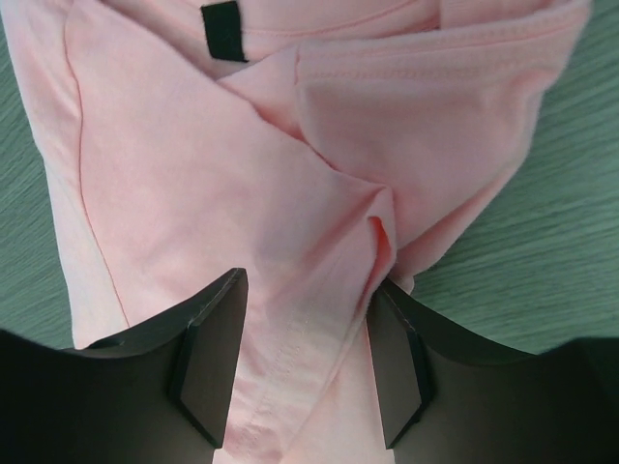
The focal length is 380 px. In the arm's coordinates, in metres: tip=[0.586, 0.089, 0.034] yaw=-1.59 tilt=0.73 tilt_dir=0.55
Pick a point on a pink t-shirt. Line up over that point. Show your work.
Pink t-shirt: at (323, 164)
Where the gripper would land: (308, 273)
Gap right in the picture ≈ 0.006 m
Gap up in the picture ≈ 0.043 m
Picture right, in the arm's axes = (cos(yaw), sin(yaw)) = (cos(-1.59), sin(-1.59)) = (-0.019, -1.000)
Picture up, in the arm's axes = (-sin(yaw), cos(yaw)) = (1.000, -0.019)
Move = gap right × picture right + gap up × picture up = 0.006 × (-0.019, -1.000) + 0.043 × (1.000, -0.019) = (0.043, -0.007) m
New position = tip + move = (0.586, 0.089) + (0.043, -0.007) = (0.629, 0.082) m
Length of the move = √(0.043² + (-0.007)²) = 0.044 m
Lined up before the move (within 0.02 m)? 0.044 ≥ 0.02, so no
